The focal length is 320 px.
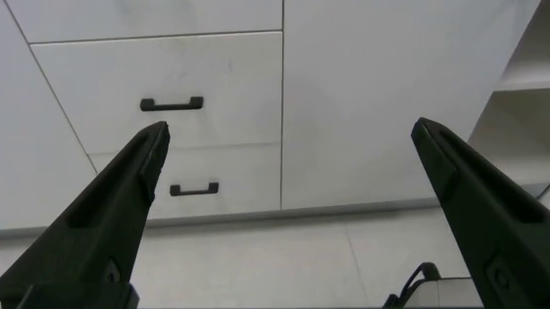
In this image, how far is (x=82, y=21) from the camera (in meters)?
0.440

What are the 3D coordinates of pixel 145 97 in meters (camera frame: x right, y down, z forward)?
(-0.214, -0.094, 0.523)

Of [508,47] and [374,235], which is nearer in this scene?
[508,47]

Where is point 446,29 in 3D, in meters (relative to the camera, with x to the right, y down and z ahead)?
(0.267, -0.194, 0.496)

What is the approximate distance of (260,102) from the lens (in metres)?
0.550

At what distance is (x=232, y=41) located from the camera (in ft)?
1.557

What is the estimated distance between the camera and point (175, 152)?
60.3 cm

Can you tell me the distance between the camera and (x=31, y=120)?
536 millimetres

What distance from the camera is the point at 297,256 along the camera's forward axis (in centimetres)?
77.5

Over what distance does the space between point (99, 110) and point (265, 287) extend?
0.501 meters

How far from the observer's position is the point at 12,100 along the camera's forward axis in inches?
20.06

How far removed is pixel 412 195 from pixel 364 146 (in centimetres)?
22.5

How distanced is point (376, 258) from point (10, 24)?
82.3cm

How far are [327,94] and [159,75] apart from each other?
28.0 centimetres

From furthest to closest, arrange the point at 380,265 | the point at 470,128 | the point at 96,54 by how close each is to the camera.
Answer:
the point at 380,265, the point at 470,128, the point at 96,54

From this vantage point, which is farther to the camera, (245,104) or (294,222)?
(294,222)

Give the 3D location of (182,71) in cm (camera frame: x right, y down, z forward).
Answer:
(-14.5, -13.1, 49.8)

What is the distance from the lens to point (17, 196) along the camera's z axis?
25.38 inches

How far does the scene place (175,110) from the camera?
518 millimetres

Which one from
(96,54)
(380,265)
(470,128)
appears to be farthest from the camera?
(380,265)

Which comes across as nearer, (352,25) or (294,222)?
(352,25)

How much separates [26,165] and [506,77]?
92.4 cm

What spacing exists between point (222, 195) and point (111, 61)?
0.344m
